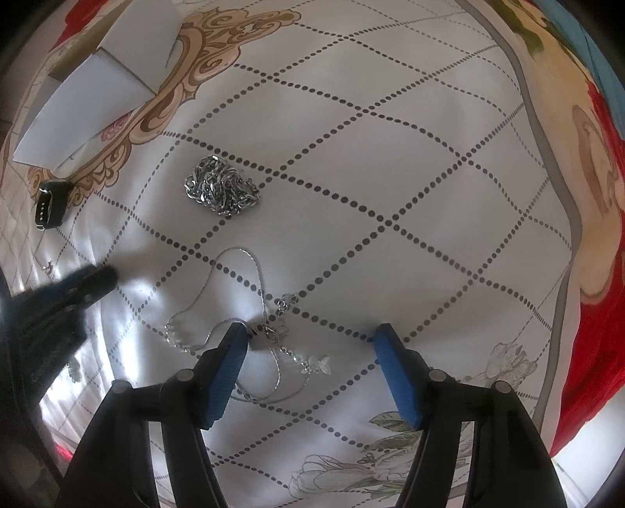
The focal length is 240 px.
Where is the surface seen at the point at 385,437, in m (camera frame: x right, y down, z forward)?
(0.042, 0.096, 0.105)

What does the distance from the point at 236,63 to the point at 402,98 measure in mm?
100

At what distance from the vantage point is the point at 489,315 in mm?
102

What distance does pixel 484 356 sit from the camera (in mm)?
104

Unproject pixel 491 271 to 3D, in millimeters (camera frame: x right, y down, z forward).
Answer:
(95, 3, 102)

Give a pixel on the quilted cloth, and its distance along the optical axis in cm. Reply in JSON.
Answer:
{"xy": [390, 156], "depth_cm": 10.3}

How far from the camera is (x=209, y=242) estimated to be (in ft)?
0.365

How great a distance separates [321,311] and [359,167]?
69 millimetres

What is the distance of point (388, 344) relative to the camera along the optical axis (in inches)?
3.77

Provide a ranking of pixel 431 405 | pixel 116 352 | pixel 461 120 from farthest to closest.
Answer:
pixel 116 352
pixel 461 120
pixel 431 405

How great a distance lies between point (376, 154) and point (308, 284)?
69 mm

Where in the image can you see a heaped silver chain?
[220,192]

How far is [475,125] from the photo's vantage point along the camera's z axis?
0.096 m

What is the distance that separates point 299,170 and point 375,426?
138mm

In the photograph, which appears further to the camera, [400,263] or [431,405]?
[400,263]

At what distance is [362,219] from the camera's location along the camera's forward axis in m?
0.106

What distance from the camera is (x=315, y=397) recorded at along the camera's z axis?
112mm

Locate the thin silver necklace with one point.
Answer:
(263, 297)

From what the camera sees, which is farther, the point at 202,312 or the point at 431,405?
the point at 202,312

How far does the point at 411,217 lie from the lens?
104 mm
